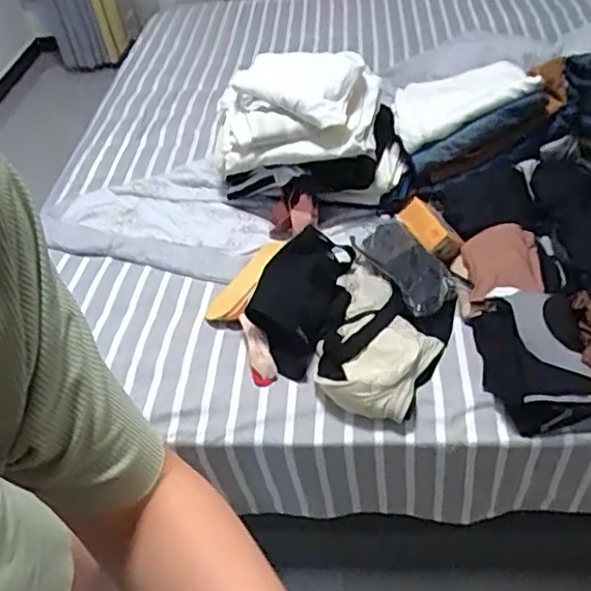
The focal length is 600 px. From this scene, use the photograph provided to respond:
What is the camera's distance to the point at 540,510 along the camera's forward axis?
3.228 feet

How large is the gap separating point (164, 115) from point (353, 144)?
72.3 cm

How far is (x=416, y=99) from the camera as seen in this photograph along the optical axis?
126.4cm

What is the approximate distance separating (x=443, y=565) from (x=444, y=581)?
4.0 centimetres

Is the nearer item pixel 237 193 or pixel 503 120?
pixel 503 120

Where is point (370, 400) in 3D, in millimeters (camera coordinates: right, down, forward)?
(109, 152, 869)

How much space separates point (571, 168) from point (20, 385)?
1.140 meters

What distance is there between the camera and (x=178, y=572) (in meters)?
0.304

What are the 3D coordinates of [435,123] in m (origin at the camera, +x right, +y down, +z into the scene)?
(0.275, -0.336, 1.180)

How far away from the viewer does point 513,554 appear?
1.064m

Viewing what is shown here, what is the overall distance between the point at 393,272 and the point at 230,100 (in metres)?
0.508

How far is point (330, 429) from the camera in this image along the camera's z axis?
2.918ft

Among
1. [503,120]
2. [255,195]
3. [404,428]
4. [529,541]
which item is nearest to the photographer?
[404,428]

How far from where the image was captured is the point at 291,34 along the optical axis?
78.21 inches

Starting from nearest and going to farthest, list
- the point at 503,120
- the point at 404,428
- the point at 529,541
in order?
the point at 404,428 < the point at 529,541 < the point at 503,120

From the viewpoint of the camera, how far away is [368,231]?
111.1 centimetres

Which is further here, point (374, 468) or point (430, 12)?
point (430, 12)

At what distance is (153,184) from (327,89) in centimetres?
45.5

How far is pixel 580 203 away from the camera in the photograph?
1137 millimetres

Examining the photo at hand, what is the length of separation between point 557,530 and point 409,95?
88.7cm

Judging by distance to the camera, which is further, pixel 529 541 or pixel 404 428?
pixel 529 541

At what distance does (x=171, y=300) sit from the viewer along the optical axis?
1.121m

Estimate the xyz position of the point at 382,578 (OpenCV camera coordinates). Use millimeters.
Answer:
(159, 520, 1108)
